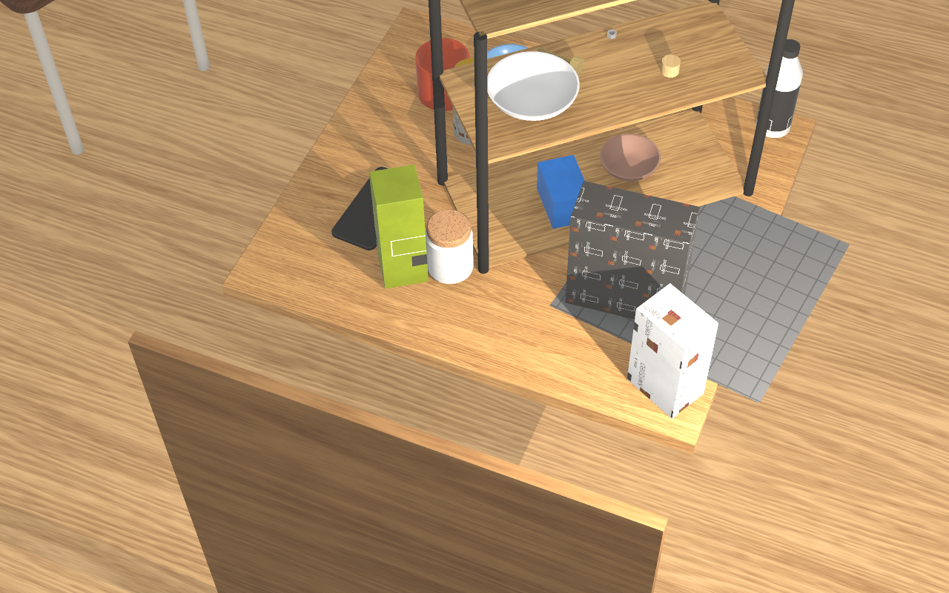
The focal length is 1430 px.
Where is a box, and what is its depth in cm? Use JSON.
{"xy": [626, 248], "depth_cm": 198.3}
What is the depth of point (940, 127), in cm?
333.9
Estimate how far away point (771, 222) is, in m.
2.215
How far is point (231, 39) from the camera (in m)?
3.551
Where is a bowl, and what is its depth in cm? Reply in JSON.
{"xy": [630, 157], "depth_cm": 228.5}
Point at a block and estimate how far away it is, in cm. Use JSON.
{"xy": [559, 188], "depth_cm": 217.2}
